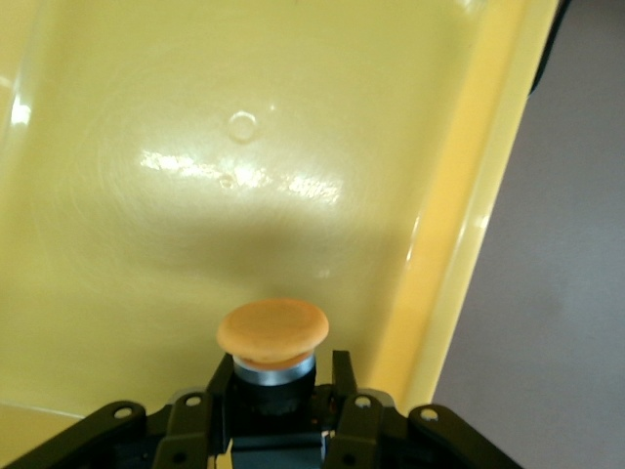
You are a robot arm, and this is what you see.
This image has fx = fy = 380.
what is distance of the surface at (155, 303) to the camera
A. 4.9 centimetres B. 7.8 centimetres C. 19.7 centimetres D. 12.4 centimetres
C
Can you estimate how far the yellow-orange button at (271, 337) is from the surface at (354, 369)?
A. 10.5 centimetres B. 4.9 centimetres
A
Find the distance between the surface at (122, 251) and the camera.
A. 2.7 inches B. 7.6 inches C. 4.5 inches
B
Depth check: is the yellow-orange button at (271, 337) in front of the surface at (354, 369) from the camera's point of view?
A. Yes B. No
A
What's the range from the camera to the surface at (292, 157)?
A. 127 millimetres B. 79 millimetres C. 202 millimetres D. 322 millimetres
C
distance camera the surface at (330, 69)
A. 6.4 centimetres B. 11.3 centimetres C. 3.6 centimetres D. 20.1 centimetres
D
